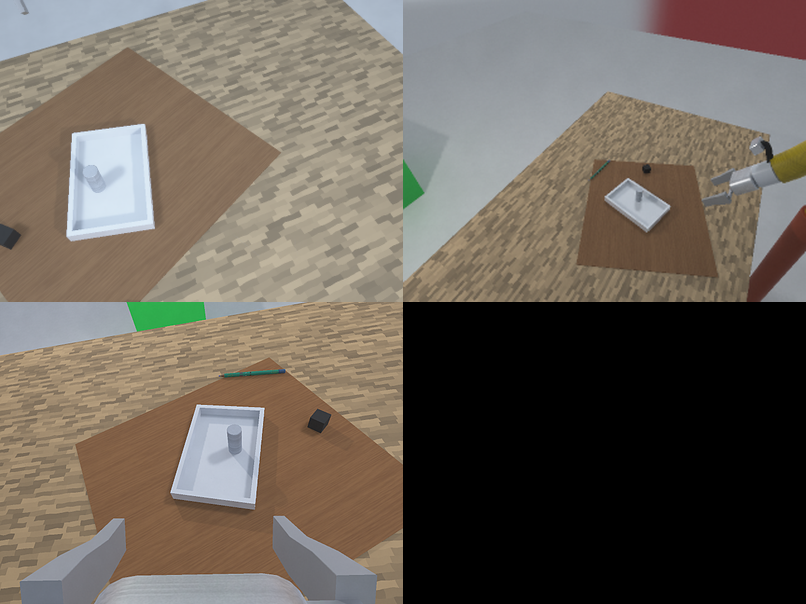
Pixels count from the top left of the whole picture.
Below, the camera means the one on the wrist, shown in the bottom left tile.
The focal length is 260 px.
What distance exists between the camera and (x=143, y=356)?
66.3cm

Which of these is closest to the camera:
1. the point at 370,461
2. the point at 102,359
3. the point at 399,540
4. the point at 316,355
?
the point at 399,540

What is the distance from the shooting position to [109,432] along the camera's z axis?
519 millimetres

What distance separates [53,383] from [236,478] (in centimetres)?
53.3

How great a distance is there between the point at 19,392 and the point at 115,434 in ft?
1.10

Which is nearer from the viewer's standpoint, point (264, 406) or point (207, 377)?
point (264, 406)

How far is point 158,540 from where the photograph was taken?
1.238ft

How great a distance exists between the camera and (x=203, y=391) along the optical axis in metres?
0.55

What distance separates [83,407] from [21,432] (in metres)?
0.14

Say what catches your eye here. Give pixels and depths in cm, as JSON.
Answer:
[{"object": "tray", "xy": [216, 460], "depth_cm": 44.2}, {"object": "cube", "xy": [319, 420], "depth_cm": 43.2}, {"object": "pen", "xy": [253, 373], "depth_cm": 55.3}, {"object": "cylinder", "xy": [234, 439], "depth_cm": 40.8}]

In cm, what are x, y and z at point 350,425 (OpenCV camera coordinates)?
(25.9, -4.7, 44.8)

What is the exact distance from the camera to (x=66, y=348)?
2.437ft

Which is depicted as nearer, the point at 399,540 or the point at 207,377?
the point at 399,540

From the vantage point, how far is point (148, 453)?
1.558 feet

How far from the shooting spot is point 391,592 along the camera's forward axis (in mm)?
305

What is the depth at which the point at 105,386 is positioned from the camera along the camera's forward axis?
61.4 centimetres

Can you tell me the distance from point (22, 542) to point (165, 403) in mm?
350

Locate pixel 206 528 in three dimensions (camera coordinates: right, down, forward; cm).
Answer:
(0.8, 11.1, 37.8)
